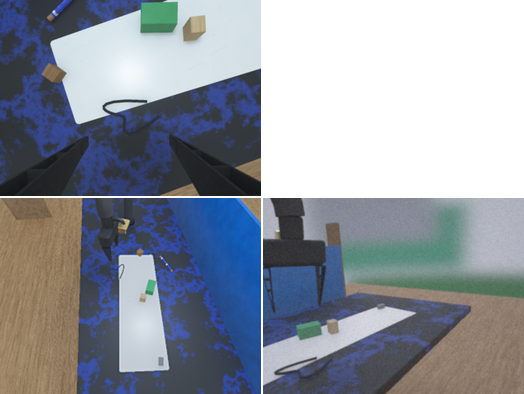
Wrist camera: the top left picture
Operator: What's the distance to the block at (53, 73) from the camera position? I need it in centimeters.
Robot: 28.8 cm.
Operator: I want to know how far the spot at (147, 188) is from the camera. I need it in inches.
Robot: 12.6 in.
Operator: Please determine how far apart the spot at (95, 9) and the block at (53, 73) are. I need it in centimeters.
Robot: 17.7 cm.
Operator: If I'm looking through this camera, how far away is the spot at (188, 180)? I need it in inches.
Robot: 12.4 in.
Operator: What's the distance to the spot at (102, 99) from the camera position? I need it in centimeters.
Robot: 31.6 cm.
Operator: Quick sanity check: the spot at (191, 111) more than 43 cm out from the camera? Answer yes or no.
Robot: No.
